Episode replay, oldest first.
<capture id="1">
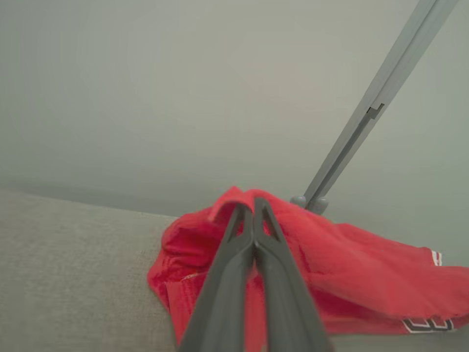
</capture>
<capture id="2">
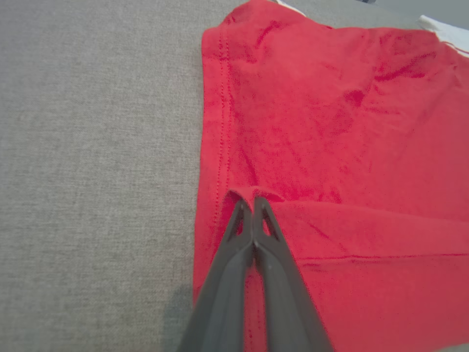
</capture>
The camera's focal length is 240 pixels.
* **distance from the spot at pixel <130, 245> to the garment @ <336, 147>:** 13.6 centimeters
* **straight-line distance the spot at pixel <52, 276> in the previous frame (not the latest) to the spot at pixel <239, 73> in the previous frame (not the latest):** 36.9 centimeters
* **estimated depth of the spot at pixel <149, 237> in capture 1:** 24.0 centimeters
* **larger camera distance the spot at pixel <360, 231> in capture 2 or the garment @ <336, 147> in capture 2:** the garment @ <336, 147> in capture 2
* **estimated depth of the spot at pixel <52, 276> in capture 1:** 18.2 centimeters
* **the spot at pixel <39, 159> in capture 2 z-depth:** 13.7 centimeters
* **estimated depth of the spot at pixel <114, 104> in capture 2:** 15.7 centimeters
